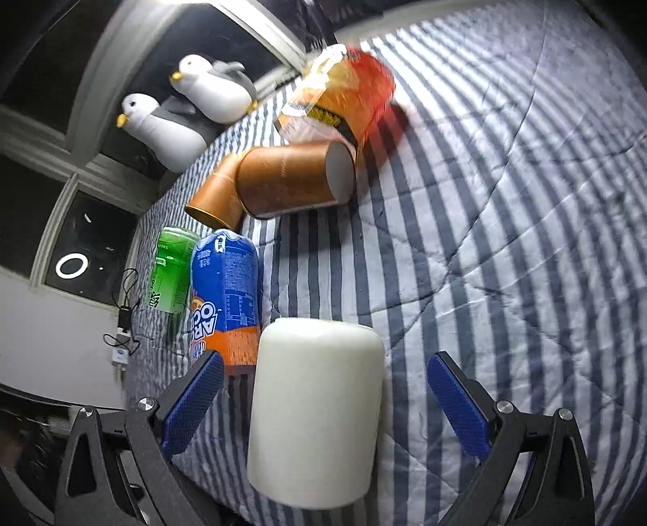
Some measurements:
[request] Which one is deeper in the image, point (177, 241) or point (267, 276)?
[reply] point (177, 241)
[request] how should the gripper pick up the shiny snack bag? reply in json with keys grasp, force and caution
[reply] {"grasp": "pinch the bag gently from its sides", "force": "light", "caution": "squeezing hard could crush what's inside or pop the bag"}
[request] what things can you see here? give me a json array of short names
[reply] ["striped bedspread", "two penguin toys", "orange snack bag", "two brown cups", "green can", "blue and orange can", "white rounded cylinder", "gripper fingers with blue pads", "window", "black cable"]
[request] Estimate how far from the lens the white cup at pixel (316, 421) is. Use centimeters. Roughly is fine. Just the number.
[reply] 10
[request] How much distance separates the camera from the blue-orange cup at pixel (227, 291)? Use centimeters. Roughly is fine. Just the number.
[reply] 19
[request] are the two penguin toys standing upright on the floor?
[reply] no, they're lying on the bed near the window.
